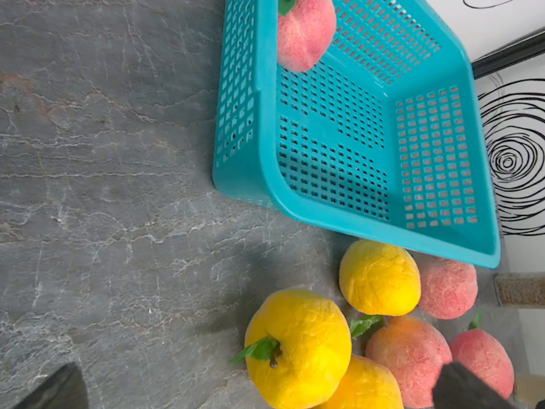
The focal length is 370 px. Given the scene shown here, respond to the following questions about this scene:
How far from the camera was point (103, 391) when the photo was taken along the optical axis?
0.728ft

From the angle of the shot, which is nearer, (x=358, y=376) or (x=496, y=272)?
(x=358, y=376)

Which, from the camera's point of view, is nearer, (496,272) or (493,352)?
(493,352)

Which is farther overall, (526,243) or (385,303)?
(526,243)

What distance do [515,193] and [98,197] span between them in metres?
0.857

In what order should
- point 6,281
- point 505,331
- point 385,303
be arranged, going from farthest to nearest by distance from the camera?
point 505,331 → point 385,303 → point 6,281

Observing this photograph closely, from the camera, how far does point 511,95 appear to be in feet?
2.700

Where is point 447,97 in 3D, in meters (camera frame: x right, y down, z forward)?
(0.224, -0.131, 0.471)

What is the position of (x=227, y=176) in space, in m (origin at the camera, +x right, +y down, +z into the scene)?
(-0.034, -0.020, 0.267)

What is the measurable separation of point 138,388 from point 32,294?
0.085 m

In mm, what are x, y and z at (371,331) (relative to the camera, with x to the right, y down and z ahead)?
(104, 123, 405)

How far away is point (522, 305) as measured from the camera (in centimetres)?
65.5

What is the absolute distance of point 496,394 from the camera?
0.085m

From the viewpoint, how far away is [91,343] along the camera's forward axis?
0.723 ft

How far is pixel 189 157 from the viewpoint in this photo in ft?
0.930

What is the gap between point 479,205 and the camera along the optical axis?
1.404 ft

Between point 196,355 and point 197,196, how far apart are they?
4.20 inches

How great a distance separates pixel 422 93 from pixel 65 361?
476mm

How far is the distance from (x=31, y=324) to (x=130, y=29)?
0.196m

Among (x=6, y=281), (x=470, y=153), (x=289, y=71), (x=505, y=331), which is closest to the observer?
(x=6, y=281)

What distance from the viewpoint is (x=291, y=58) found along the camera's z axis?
329mm

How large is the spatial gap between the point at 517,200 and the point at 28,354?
89.6cm

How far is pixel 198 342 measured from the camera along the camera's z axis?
0.269m
